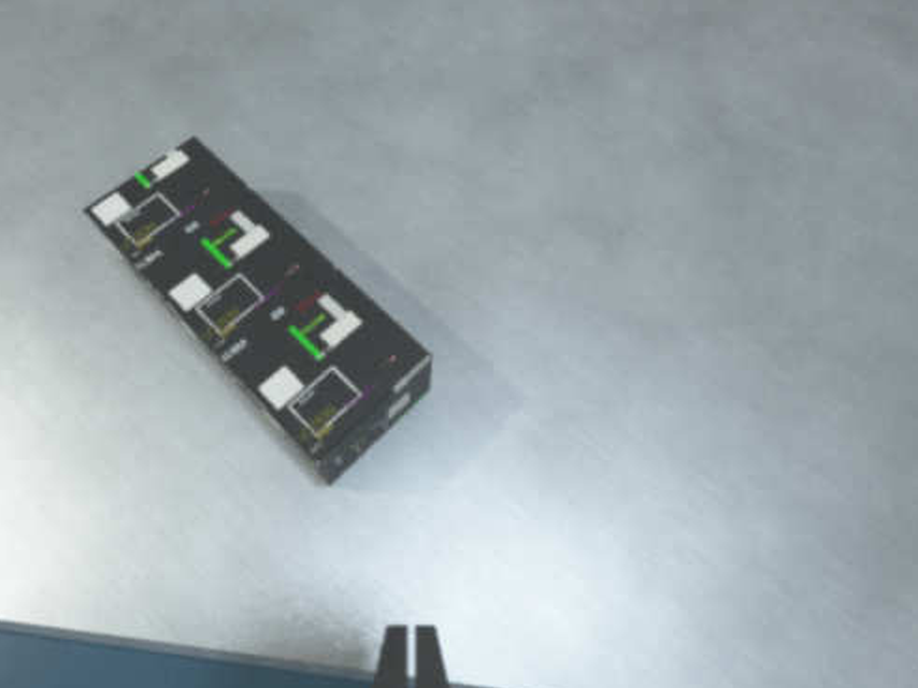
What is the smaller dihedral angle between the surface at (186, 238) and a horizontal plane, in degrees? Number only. 0
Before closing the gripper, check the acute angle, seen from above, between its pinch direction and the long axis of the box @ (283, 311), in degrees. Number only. 45
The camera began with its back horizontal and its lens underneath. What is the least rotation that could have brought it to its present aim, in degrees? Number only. 24
